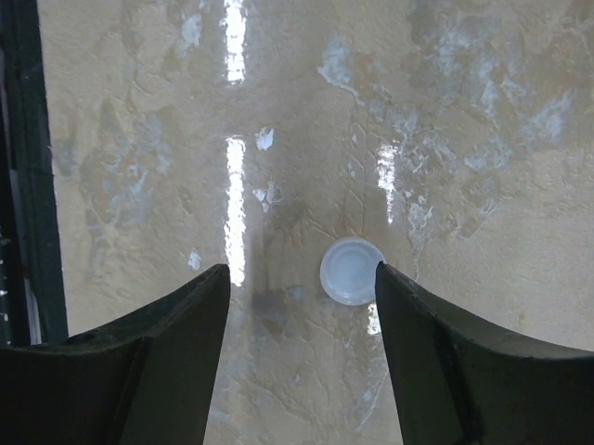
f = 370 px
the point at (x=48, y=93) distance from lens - 175 mm.
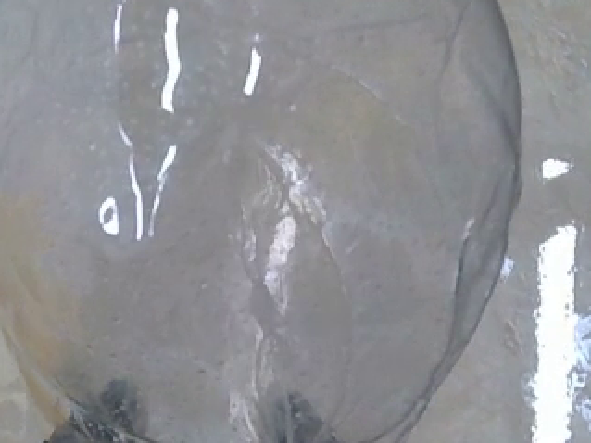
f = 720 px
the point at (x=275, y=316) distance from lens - 263 mm.
